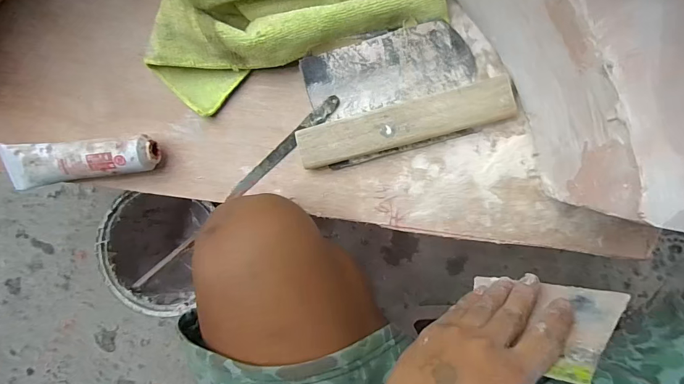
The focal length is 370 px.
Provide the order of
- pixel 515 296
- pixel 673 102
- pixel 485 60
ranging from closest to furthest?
pixel 673 102 → pixel 515 296 → pixel 485 60

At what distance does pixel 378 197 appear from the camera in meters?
0.366

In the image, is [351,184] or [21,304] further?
[21,304]

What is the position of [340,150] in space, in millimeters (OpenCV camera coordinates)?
(-2, -39, 345)

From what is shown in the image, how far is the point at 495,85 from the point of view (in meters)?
0.335

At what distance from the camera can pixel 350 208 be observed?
0.366 meters

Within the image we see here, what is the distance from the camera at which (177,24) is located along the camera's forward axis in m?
0.331

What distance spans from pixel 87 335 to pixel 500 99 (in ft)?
2.540

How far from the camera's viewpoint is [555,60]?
261mm

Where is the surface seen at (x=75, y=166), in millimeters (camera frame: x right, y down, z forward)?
(-258, -25, 347)

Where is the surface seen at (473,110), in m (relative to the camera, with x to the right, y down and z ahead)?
(0.118, -0.074, 0.339)

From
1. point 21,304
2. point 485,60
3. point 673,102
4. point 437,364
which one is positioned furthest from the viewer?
point 21,304

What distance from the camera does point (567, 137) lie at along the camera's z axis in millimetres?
285

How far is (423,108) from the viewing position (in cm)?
33.9

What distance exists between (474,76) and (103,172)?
0.365 m

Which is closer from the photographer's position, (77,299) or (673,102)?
(673,102)

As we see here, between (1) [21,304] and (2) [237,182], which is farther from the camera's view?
(1) [21,304]

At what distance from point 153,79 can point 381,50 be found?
0.750ft

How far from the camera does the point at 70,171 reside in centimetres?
34.9

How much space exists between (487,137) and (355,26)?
0.160 m

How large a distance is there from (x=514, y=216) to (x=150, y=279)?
0.456 m

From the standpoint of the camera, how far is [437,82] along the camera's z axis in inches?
13.86

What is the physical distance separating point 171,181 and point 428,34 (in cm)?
28.9
